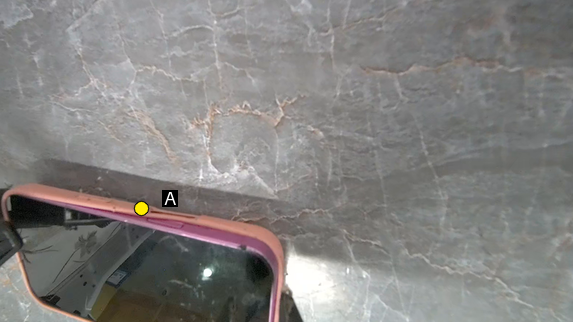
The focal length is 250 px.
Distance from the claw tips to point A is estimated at 7 cm.
